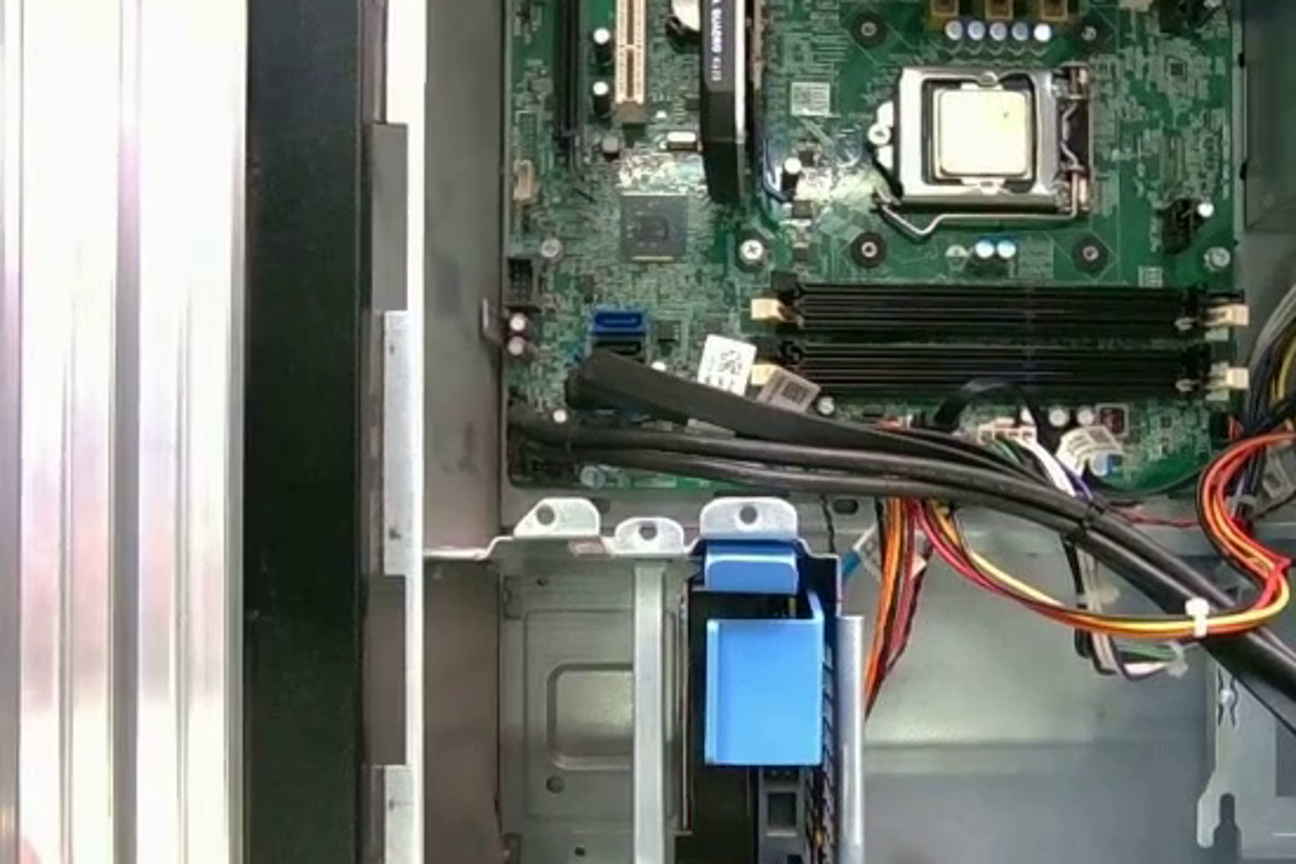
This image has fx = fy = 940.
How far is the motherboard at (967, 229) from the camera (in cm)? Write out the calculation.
True size ≈ 24.7 cm
Endpoints: (505, 229), (1238, 229)
Apparent size = 1238 - 505 = 733 px
Depth = focal length * true size / apparent size = 940 * 24.7 / 733 = 31.7 cm
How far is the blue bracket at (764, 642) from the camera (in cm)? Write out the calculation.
True size ≈ 4.0 cm
Endpoints: (764, 542), (764, 766)
Apparent size = 766 - 542 = 224 px
Depth = focal length * true size / apparent size = 940 * 4.0 / 224 = 16.8 cm
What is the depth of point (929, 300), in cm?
30.5
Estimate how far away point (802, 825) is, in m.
0.173
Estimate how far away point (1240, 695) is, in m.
0.270
